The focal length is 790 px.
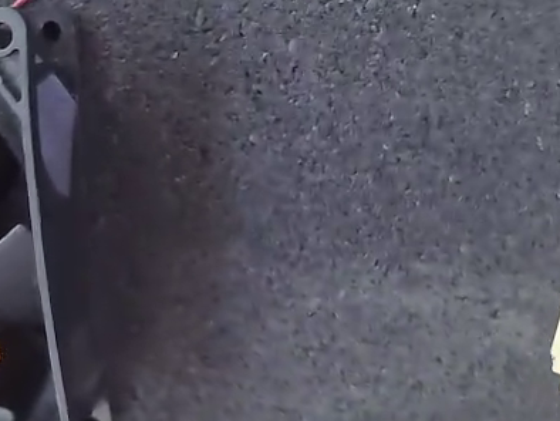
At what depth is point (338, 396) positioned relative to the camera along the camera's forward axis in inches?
6.24

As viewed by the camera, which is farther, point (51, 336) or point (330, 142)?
point (330, 142)

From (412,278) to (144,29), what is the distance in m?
0.07

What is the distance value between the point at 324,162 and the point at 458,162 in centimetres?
2.6

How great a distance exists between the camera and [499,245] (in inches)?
5.91

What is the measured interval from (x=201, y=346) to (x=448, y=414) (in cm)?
5.4

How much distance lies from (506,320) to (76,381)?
86mm

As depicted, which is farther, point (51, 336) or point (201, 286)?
point (201, 286)

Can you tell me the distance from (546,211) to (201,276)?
70mm

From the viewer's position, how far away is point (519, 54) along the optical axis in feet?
0.47

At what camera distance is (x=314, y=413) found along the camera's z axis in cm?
16.0

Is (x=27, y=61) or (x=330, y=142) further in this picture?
(x=330, y=142)

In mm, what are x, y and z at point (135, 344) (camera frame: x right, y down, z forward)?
(-30, 28, 158)

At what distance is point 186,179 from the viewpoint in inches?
5.90

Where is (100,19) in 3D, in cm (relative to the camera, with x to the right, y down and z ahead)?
(-3.4, -3.7, 14.4)

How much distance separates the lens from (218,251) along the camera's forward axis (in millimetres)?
153

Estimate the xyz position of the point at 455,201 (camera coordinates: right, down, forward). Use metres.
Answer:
(0.034, -0.002, 0.148)

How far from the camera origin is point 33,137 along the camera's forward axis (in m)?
0.12

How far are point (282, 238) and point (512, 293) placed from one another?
4.8 cm

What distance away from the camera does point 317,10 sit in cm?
14.2

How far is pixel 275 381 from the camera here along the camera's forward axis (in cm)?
15.8
